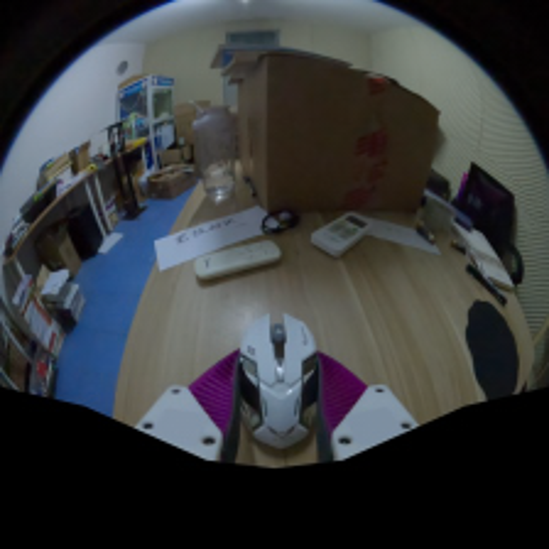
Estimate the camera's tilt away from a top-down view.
About 46 degrees.
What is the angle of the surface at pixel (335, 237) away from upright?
About 88 degrees.
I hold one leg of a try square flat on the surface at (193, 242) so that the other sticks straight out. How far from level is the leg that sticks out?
About 89 degrees.
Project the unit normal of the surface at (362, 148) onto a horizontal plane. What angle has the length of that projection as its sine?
About 89 degrees.
